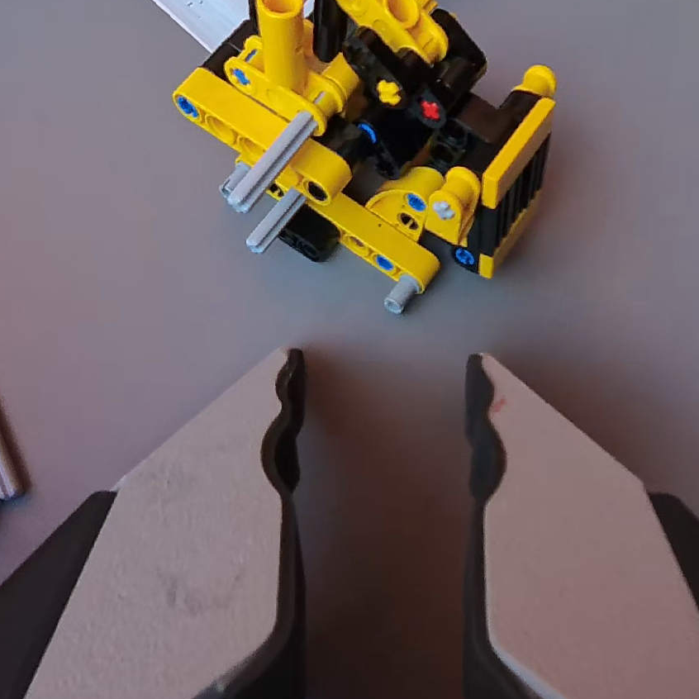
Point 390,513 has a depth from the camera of 0.15 metres.
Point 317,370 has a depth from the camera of 0.16 metres.
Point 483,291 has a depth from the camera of 0.17 metres.
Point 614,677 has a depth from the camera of 0.06 metres.
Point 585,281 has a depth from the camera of 0.17 metres.
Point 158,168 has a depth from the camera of 0.17 metres.
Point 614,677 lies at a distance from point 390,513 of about 0.08 metres.
